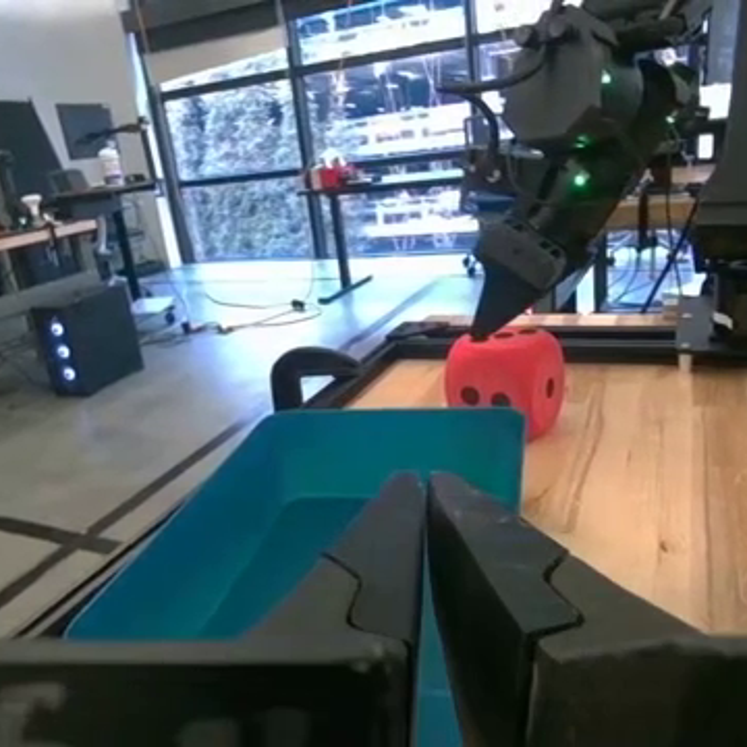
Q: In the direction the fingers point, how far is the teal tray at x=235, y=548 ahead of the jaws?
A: Still 26.7 cm.
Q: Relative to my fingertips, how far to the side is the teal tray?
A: Looks like 9.5 cm to the left.
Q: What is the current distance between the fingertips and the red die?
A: Roughly 44.2 cm.
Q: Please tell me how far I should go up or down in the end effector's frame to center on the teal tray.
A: 19.1 cm down in the tool frame.
